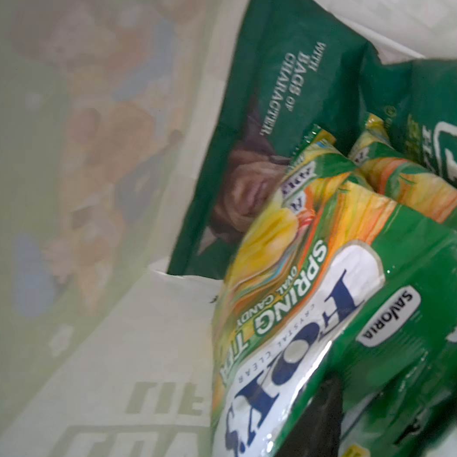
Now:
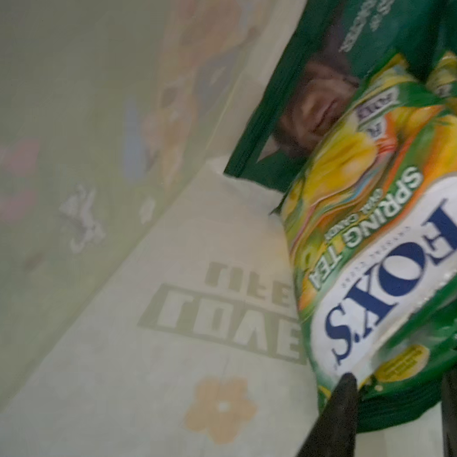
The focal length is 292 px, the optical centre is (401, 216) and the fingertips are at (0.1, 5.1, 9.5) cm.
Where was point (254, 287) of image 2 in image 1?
[189, 402]
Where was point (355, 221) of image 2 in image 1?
[270, 303]
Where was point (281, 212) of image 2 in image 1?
[216, 302]
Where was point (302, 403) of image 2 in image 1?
out of view
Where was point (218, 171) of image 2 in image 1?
[162, 273]
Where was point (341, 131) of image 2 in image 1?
[267, 210]
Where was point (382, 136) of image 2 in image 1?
[302, 209]
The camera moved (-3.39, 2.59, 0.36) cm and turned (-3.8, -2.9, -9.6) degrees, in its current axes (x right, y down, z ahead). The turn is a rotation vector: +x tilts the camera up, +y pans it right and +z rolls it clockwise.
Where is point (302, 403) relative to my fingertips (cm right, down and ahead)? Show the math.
Same point in image 1: out of view, so can't triangulate
Estimated depth ≈ 16.1 cm
Right of the camera ≈ -5.5 cm
Down from the camera ≈ 9.6 cm
From the fingertips = (right, down, depth) - fingertips = (-5.5, 9.6, 16.1) - (0.1, 5.1, 9.5) = (-5.6, 4.5, 6.6) cm
Is that point where the fingertips would close? no
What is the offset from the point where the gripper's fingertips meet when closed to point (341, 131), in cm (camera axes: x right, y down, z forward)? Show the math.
Same point in image 1: (267, 210)
Lens distortion: small
With the camera's turn undone = (267, 210) rotated by (3.8, 2.9, 9.6) degrees = (288, 170)
Shift in x = 288 - 341 = -53 px
Pixels from centre = 288 - 401 = -113 px
Depth = (focal length * move right - pixels from centre * move ahead) / shift = (292 * (-3.39) - (-113) * 0.36) / (-53) = (-989.88 - (-40.68)) / (-53) = -949.2 / (-53) = 17.9 cm
Right of the camera ≈ -3.7 cm
Down from the camera ≈ -4.9 cm
From the fingertips = (right, down, depth) - fingertips = (-3.7, -4.9, 17.9) - (0.1, 5.1, 9.5) = (-3.8, -10.0, 8.4) cm
Is that point where the fingertips would close? no
